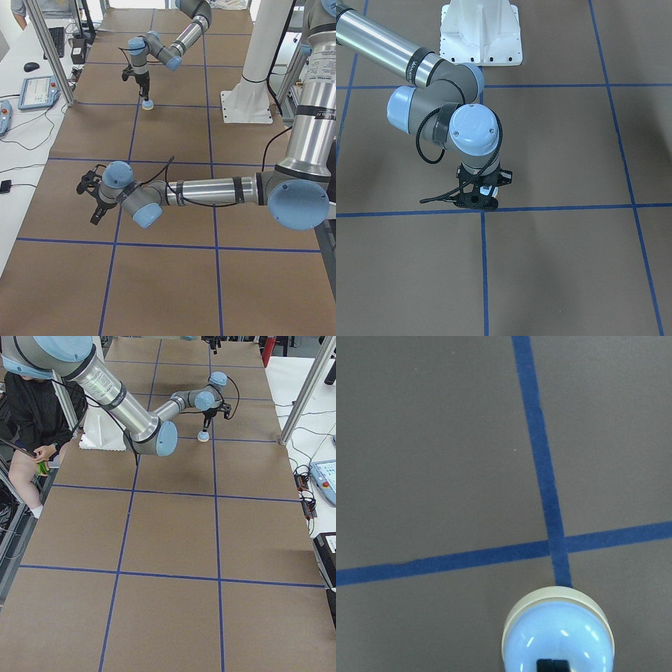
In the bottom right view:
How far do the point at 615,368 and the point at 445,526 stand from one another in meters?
0.134

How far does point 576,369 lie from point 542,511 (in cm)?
8.3

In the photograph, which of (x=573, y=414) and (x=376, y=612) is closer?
(x=573, y=414)

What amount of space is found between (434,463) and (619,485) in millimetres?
109

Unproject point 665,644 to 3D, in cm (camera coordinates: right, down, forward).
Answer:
(9.9, 8.6, 19.1)

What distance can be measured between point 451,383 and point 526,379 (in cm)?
4.3

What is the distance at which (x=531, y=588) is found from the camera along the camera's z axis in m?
0.195

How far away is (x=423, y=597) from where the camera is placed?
203mm

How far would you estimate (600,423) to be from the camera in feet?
0.593

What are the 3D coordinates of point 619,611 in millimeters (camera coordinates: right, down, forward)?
(70, 65, 192)

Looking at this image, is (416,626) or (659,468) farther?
(416,626)

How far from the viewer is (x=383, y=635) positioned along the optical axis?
20.9cm

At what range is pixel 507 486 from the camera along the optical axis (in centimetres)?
19.1

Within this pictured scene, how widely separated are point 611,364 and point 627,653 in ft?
0.564

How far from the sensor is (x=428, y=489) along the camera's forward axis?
19.6 centimetres

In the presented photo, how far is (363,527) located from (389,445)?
5.3 centimetres

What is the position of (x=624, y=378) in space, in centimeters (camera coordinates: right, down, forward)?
(6.8, -7.0, 17.7)

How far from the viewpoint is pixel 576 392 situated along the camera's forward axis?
180mm

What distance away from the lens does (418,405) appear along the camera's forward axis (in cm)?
19.1

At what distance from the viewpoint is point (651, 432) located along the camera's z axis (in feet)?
0.584
